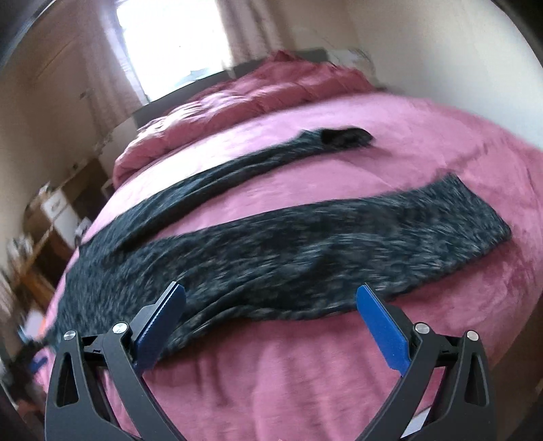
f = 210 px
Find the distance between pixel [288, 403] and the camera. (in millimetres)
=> Maybe 130 millimetres.
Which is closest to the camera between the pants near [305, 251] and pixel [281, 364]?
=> That would be pixel [281, 364].
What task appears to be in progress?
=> Handling or folding a garment
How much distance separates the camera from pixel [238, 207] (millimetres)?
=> Looks like 352 millimetres.
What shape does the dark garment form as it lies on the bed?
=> It forms a sideways V, with two long legs that extend from a joined end at the left.
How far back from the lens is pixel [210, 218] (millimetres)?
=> Looks like 354 millimetres.
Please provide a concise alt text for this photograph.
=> A two-fingered gripper is positioned over a bed with pink bedding, on which a pair of dark trousers lies spread out.
